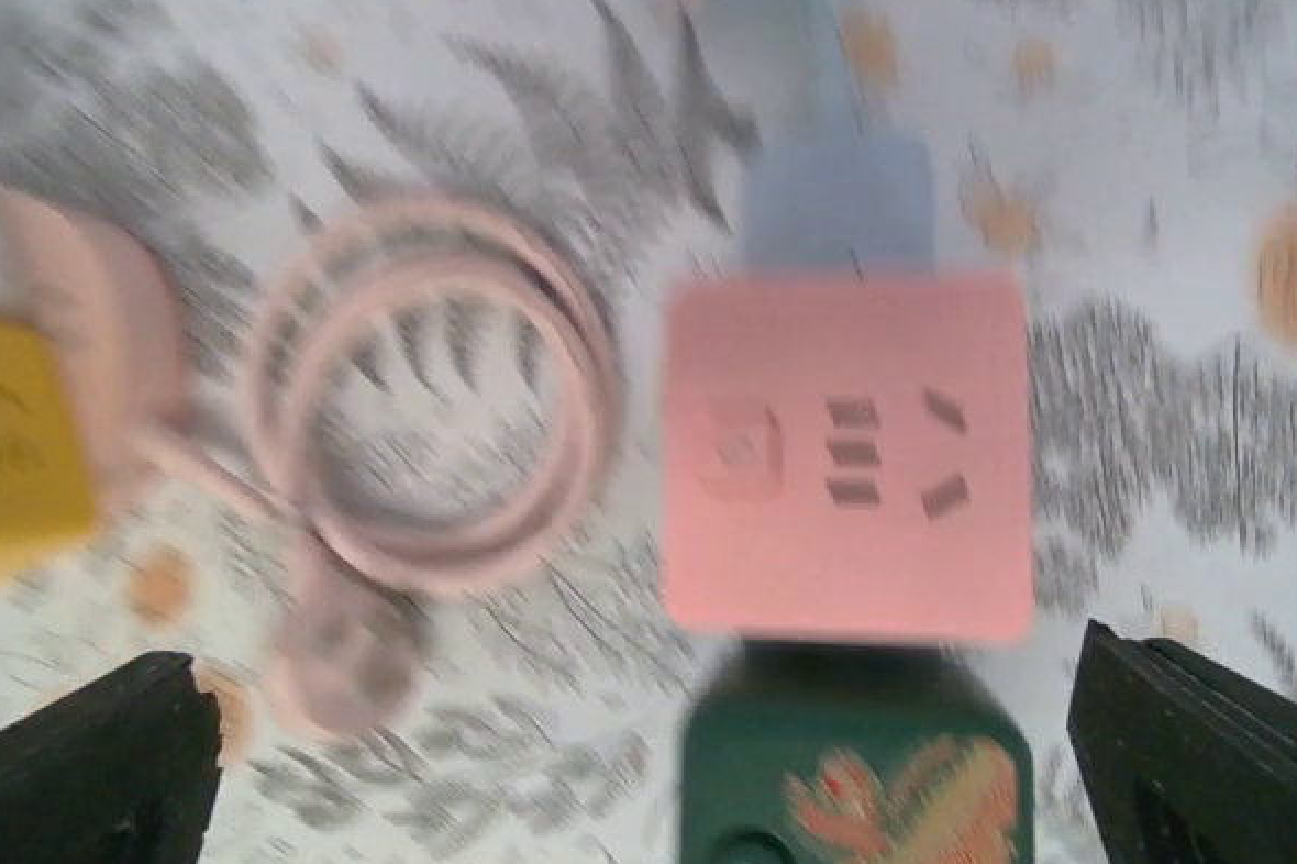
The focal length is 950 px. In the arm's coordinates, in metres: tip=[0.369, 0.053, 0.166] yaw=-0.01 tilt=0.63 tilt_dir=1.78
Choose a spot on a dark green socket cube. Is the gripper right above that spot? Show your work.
Dark green socket cube: at (856, 781)
Where the gripper would land: (727, 637)
Offset right in the picture ≈ 0.020 m
Offset up in the picture ≈ -0.022 m
Picture right, in the arm's axes = (cos(yaw), sin(yaw)) = (cos(-0.01), sin(-0.01)) = (1.000, -0.010)
Picture up, in the arm's axes = (-sin(yaw), cos(yaw)) = (0.010, 1.000)
Move = offset right × picture right + offset up × picture up = 0.020 × (1.000, -0.010) + (-0.022) × (0.010, 1.000) = (0.020, -0.022) m
Goal = tip + move = (0.369, 0.053) + (0.020, -0.022) = (0.389, 0.031) m
Length of the move = √(0.020² + (-0.022)²) = 0.030 m
Lined up (within 0.02 m)? 0.030 ≥ 0.02, so no
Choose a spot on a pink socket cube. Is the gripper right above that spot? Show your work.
Pink socket cube: at (849, 517)
Where the gripper would land: (727, 637)
Offset right in the picture ≈ 0.020 m
Offset up in the picture ≈ 0.019 m
Picture right, in the arm's axes = (cos(yaw), sin(yaw)) = (cos(-0.01), sin(-0.01)) = (1.000, -0.010)
Picture up, in the arm's axes = (-sin(yaw), cos(yaw)) = (0.010, 1.000)
Move = offset right × picture right + offset up × picture up = 0.020 × (1.000, -0.010) + 0.019 × (0.010, 1.000) = (0.020, 0.019) m
Goal = tip + move = (0.369, 0.053) + (0.020, 0.019) = (0.389, 0.072) m
Length of the move = √(0.020² + 0.019²) = 0.028 m
Lined up (within 0.02 m)? 0.028 ≥ 0.02, so no
